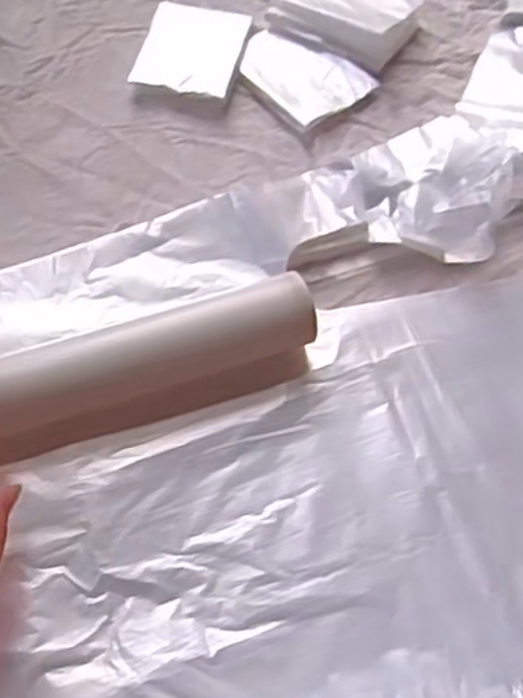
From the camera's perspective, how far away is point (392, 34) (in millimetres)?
560

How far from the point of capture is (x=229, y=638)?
379 millimetres

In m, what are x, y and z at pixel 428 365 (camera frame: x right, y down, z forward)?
(0.087, 0.010, 0.455)

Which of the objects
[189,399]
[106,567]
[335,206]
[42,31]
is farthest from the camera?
[42,31]

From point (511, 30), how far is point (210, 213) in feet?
0.851

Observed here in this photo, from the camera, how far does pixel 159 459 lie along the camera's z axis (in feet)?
1.358

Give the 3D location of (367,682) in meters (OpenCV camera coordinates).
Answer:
(0.047, 0.152, 0.379)

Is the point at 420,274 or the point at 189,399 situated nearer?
the point at 189,399

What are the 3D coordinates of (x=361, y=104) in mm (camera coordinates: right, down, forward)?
(61, -154, 548)

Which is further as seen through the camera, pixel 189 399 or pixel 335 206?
pixel 335 206

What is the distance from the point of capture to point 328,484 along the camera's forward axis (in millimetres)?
419

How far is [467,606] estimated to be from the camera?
1.314 ft

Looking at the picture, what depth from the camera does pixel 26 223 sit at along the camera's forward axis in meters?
0.482

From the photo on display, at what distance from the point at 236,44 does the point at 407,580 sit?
353 millimetres

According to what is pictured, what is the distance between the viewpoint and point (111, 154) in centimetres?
51.1

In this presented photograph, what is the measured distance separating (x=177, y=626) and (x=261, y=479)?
0.084 m

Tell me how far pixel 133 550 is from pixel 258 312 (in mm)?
133

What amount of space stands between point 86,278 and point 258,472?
0.145m

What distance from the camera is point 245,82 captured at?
54.7cm

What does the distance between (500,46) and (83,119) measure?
0.277m

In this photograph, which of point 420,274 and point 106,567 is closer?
point 106,567

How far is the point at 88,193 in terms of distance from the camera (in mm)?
496

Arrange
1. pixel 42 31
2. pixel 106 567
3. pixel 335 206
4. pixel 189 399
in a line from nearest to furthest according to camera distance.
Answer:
1. pixel 106 567
2. pixel 189 399
3. pixel 335 206
4. pixel 42 31
